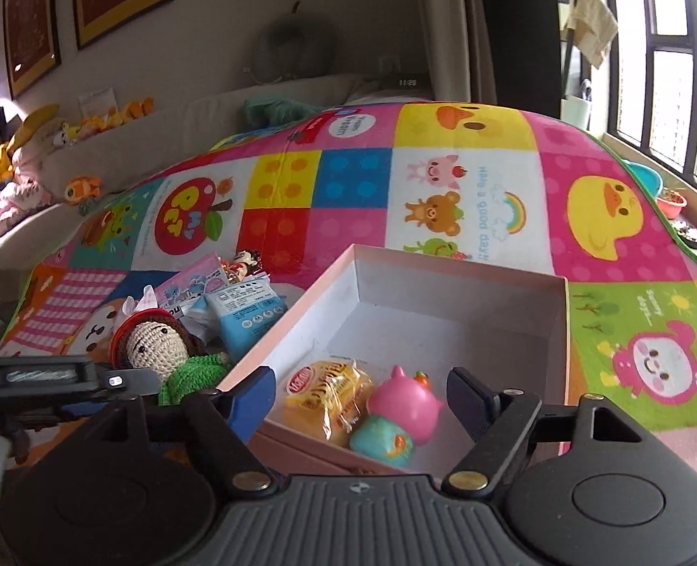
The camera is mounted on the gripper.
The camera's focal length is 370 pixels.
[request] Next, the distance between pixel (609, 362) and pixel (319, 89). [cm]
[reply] 107.6 cm
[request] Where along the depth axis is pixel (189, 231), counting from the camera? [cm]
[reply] 50.7 cm
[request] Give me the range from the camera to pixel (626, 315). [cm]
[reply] 30.1 cm
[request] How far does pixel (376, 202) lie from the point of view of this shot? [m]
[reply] 0.451 m
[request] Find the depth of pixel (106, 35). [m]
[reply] 1.192 m
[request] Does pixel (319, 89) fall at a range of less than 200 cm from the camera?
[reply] yes
